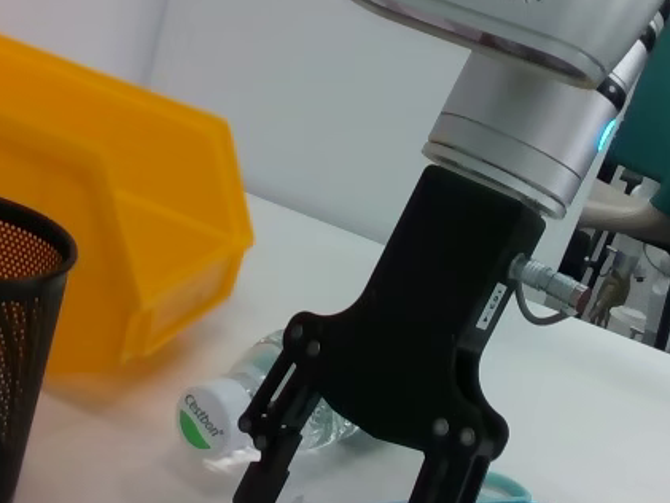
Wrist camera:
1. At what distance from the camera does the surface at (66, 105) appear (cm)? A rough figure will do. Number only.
56
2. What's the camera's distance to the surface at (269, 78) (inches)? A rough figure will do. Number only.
34
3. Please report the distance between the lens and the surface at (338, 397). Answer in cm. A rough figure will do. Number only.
34
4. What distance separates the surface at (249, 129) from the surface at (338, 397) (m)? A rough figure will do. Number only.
0.56
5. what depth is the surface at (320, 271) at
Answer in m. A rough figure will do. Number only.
0.73
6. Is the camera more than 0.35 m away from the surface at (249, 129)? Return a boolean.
true
